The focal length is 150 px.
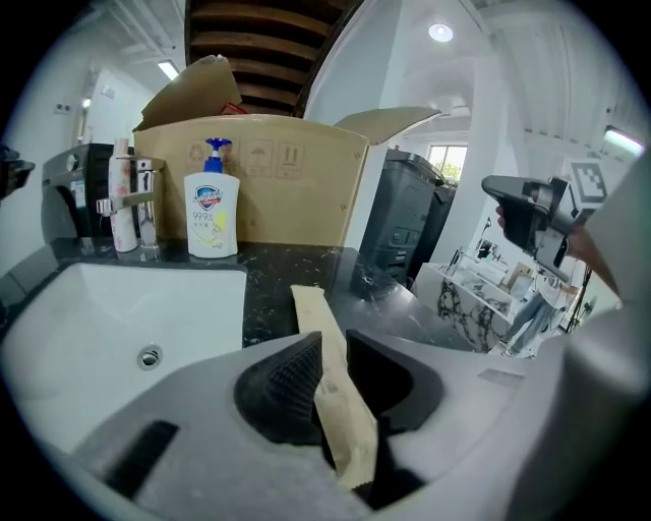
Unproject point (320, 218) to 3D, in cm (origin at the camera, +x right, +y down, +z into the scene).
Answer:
(-2.2, -9.6, 36.2)

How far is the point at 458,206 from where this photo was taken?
35.46 inches

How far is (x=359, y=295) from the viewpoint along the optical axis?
0.794 feet

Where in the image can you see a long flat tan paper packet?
(328,379)

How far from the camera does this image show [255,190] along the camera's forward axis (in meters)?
0.27

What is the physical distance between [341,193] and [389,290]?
0.777 feet

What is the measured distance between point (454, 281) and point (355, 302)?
1.899ft

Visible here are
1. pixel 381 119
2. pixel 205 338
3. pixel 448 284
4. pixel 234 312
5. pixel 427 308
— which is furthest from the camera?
pixel 448 284

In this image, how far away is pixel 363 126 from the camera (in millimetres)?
407

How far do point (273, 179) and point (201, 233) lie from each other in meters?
0.16

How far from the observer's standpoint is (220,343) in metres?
0.12

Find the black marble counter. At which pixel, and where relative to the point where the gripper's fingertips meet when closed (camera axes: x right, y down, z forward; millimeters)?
(306, 268), offset (-52, -34, 175)

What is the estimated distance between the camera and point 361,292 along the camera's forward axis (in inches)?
9.91

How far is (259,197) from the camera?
28.5cm

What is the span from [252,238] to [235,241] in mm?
74

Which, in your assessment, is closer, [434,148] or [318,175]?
[318,175]

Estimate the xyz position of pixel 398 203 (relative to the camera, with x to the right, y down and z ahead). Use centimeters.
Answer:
(39.7, -32.1, 82.4)

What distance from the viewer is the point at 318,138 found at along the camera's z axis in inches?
9.91
